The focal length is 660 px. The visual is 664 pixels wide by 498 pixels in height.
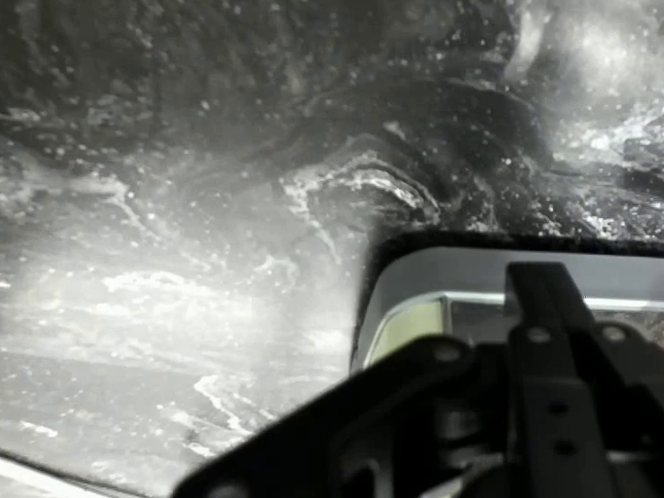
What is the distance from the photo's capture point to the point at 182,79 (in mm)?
179

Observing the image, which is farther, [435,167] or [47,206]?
[47,206]

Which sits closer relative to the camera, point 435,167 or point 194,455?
point 435,167

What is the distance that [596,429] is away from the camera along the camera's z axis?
90 mm

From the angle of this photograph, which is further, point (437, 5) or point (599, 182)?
point (599, 182)

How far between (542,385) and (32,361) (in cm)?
29.0

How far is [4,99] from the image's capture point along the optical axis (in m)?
0.19

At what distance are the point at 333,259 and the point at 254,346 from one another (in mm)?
83

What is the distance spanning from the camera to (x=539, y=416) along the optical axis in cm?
9.3

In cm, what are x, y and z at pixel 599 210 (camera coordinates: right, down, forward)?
(9.1, -1.3, 21.3)

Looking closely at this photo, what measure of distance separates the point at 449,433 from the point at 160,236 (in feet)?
0.49

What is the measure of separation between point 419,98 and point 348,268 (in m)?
0.09

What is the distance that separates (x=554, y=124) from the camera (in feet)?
0.60

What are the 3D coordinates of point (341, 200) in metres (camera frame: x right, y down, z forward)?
(0.004, -0.016, 0.218)

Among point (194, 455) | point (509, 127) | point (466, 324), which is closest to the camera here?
point (509, 127)

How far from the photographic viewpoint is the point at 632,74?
0.17 metres

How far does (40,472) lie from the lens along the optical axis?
0.48 meters

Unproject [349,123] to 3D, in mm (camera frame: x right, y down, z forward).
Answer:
(5, -36, 188)

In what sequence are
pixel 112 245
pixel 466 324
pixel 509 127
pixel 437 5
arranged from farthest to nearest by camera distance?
pixel 112 245, pixel 466 324, pixel 509 127, pixel 437 5

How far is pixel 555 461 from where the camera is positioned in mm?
83

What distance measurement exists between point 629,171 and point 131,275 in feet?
0.60

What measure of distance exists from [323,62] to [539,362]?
9.7 cm

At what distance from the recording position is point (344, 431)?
0.327 ft
